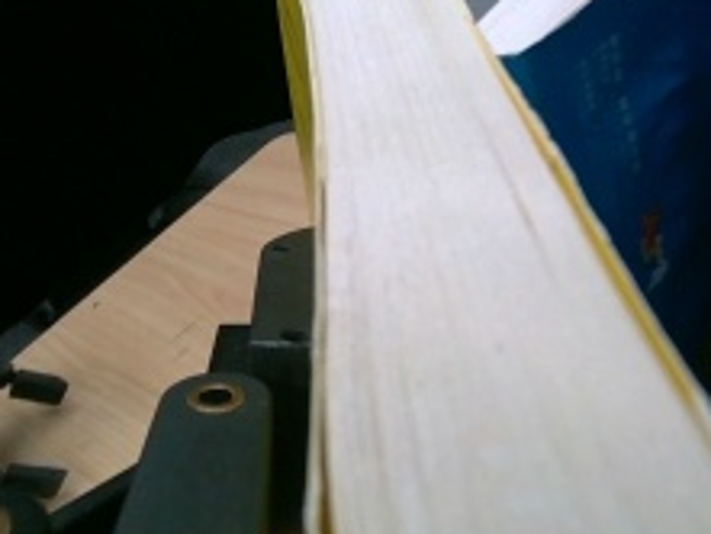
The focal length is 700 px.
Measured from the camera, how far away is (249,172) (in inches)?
29.54

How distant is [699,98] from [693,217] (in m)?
0.051

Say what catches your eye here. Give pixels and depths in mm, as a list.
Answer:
- blue-covered book [661, 130]: 272 mm

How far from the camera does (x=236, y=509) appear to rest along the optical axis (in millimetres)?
60

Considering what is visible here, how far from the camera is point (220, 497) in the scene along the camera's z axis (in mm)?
62

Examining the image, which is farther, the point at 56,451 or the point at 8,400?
the point at 8,400

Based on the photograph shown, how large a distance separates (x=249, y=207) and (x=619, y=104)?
0.488 m

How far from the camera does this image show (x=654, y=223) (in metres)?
0.283

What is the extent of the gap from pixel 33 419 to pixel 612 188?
0.477 metres

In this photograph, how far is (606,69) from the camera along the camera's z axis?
0.784 feet

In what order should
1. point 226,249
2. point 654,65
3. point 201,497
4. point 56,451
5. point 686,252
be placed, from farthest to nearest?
point 226,249 > point 56,451 > point 686,252 > point 654,65 > point 201,497

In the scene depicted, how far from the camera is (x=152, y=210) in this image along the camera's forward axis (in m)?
1.782

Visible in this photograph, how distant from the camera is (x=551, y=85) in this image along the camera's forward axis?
22.0cm

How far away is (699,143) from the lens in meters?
0.295

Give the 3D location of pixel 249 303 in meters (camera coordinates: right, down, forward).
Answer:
(-0.088, 0.030, 0.573)

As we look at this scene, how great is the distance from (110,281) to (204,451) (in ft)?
2.104

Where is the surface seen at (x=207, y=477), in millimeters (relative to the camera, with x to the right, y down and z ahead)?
(-14, 19, 64)
